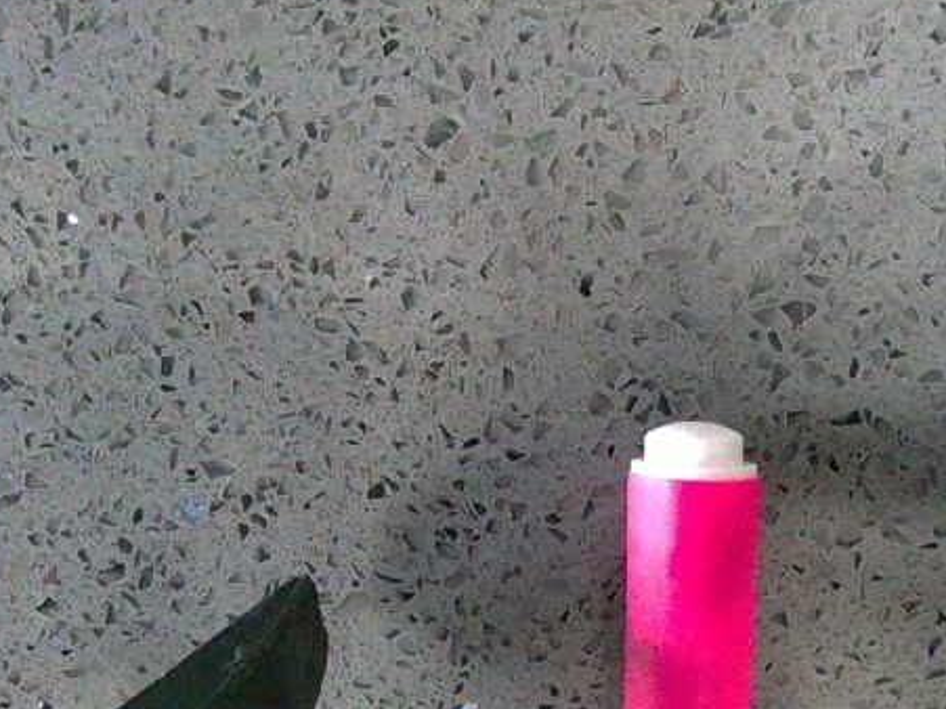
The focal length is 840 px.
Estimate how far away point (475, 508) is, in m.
0.108
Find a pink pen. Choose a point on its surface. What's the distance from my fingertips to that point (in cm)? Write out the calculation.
Where the fingertips would meet: at (647, 609), depth ≈ 10.0 cm
Pink pen: at (691, 483), depth ≈ 9.2 cm
Ahead = object depth - fingertip depth = 9.2 - 10.0 = -0.8 cm
Right of the fingertips ≈ 0.4 cm
Down from the fingertips ≈ -1.6 cm
Distance = √(ahead² + right² + down²) = √((-0.8)² + 0.4² + (-1.6)²) = 1.8 cm
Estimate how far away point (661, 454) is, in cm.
9.5
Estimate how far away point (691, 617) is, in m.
0.093
